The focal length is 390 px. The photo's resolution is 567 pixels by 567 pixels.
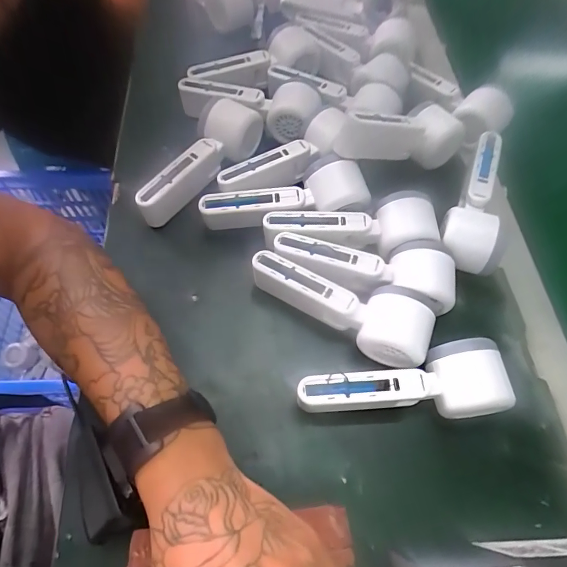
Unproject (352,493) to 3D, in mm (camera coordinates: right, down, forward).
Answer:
(54, 165, 309)

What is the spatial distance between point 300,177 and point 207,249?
12.6cm

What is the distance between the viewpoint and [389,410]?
1.097 feet

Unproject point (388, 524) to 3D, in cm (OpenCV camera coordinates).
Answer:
(7.9, 18.3, 29.8)

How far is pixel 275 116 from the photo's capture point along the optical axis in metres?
0.43

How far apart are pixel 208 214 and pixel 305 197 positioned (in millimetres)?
95

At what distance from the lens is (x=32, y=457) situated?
1.370ft

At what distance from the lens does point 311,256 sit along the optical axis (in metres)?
0.36

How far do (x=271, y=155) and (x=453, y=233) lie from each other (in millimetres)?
191

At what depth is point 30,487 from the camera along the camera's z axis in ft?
1.31

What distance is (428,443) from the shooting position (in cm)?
32.8

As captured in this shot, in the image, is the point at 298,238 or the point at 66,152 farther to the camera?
the point at 66,152

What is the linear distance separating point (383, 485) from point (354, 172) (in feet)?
0.95

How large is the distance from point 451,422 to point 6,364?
2.934 ft

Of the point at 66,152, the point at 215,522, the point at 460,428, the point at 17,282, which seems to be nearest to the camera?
the point at 215,522

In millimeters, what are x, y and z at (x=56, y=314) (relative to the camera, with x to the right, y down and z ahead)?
(-164, 23, 285)

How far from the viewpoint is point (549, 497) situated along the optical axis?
31.0 cm

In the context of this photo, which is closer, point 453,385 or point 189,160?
point 453,385

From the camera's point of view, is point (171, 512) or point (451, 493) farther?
point (451, 493)

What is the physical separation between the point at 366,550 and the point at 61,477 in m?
0.32

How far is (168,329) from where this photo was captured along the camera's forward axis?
0.36 metres

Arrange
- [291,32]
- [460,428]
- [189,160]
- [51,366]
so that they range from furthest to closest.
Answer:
[51,366] > [291,32] > [189,160] > [460,428]

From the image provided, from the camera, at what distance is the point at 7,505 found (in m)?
0.38
